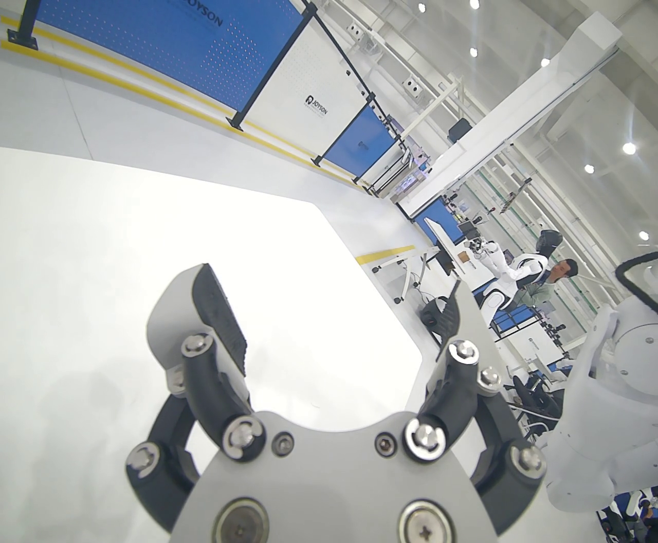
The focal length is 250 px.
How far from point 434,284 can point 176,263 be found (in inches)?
160.09

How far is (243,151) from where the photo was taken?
2.180m

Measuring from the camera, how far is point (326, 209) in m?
2.824

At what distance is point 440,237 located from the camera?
2130mm

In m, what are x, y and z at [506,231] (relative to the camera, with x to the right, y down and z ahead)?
(3.740, -0.873, 5.300)

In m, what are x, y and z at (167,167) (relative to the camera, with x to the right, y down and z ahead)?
(-0.976, -0.600, 1.386)

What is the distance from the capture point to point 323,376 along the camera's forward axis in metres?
0.395

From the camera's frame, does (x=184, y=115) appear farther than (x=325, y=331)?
Yes

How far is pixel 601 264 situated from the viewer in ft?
14.378

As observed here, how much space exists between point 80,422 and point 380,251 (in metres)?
3.217

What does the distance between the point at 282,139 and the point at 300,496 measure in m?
3.096

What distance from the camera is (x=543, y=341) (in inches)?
167.27

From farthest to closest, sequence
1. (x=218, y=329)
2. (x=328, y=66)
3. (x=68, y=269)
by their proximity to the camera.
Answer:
(x=328, y=66) → (x=68, y=269) → (x=218, y=329)

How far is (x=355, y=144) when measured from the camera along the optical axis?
3.530 m

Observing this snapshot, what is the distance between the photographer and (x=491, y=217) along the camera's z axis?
17.764 ft

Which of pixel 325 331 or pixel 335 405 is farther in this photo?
pixel 325 331

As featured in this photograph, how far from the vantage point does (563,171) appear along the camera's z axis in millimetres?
4387

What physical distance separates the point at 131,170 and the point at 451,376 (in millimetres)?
470

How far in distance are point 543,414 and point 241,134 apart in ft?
13.691

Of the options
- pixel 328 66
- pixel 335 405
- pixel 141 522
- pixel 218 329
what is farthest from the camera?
pixel 328 66

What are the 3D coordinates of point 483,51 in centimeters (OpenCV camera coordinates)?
(250.8, -374.2, 387.5)

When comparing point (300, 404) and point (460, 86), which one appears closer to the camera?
point (300, 404)

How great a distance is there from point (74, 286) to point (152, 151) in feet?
5.168
